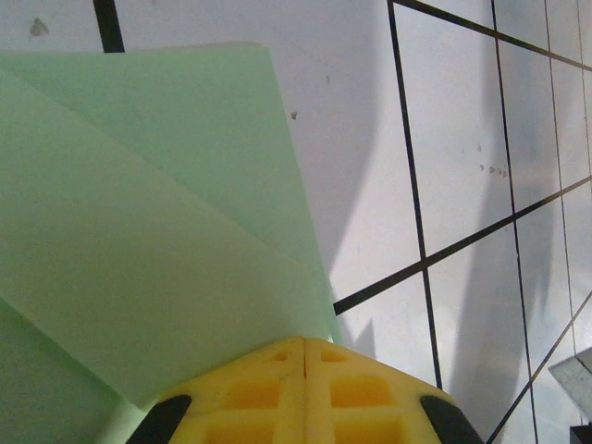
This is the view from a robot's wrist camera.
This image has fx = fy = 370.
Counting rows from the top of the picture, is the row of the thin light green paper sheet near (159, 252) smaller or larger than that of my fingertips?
smaller
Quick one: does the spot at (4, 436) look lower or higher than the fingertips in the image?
lower
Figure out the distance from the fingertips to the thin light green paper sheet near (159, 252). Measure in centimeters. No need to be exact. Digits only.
5
